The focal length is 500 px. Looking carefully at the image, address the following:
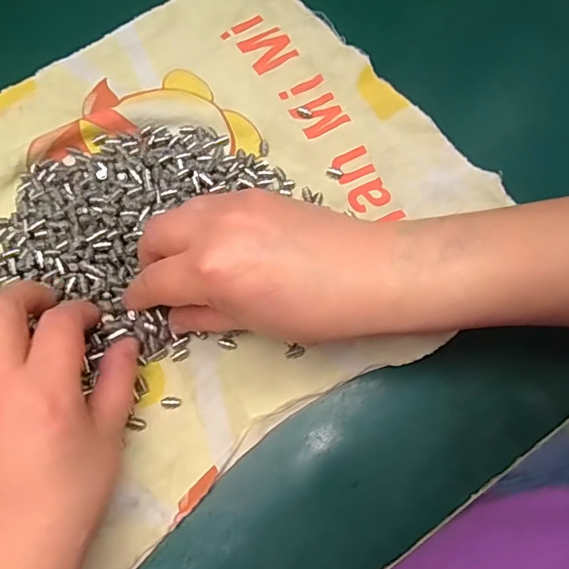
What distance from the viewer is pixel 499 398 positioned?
0.947ft

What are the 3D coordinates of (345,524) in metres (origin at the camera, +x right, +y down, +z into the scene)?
(0.032, 0.124, 0.261)

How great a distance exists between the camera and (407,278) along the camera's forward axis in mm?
218

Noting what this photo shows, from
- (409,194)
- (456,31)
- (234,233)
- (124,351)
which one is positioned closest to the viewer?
(234,233)

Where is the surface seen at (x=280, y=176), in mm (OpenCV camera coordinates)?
(-3, -69, 319)

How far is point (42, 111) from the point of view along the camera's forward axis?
1.076 ft

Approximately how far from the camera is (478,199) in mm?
315

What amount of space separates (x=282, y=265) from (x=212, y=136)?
0.151m

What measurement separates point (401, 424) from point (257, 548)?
3.95 inches

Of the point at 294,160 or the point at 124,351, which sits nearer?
the point at 124,351

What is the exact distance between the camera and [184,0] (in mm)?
359

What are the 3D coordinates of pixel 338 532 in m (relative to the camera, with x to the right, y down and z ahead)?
(0.028, 0.128, 0.260)

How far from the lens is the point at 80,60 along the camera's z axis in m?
0.339

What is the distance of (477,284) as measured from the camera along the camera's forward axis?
217mm

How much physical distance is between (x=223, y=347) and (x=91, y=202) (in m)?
0.113

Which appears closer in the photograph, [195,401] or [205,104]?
[195,401]

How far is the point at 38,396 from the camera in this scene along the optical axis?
20.6cm

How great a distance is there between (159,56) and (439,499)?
1.074 ft

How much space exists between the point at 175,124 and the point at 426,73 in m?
0.329

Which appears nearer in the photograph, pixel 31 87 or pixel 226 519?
pixel 226 519

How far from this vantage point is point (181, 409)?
276mm

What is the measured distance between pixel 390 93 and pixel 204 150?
0.427 ft

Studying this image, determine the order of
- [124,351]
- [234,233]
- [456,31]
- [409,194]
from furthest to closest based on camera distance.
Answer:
[456,31] → [409,194] → [124,351] → [234,233]
